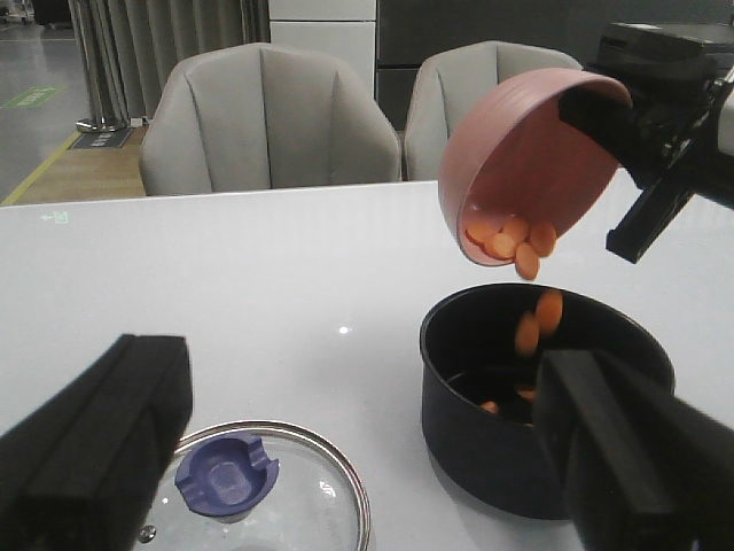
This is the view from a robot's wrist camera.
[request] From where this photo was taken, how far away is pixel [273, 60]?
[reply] About 43.5 in from the camera.
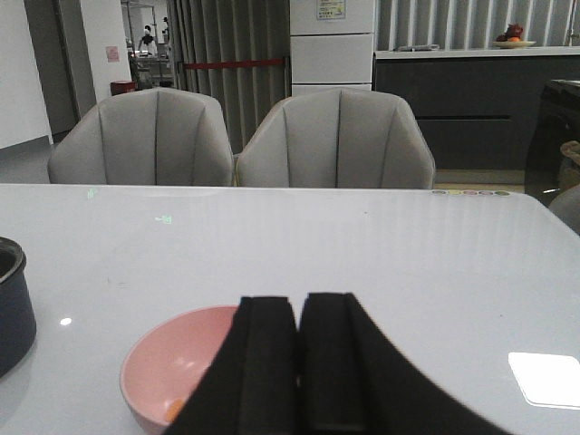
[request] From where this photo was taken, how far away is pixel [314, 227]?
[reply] About 27.6 in from the camera.
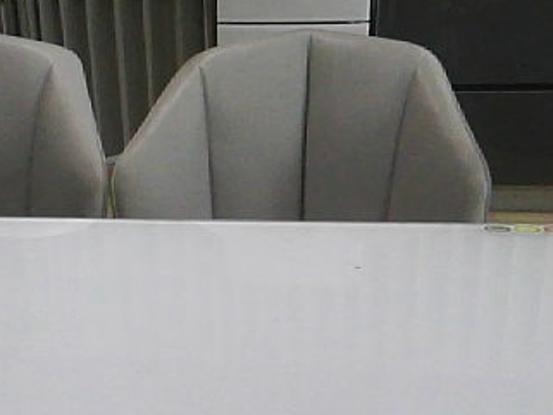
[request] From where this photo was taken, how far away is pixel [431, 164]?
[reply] About 41.0 in from the camera.
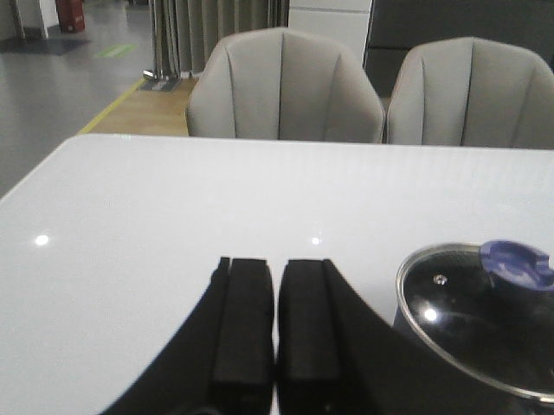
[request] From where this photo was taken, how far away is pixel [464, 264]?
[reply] About 15.5 in from the camera.
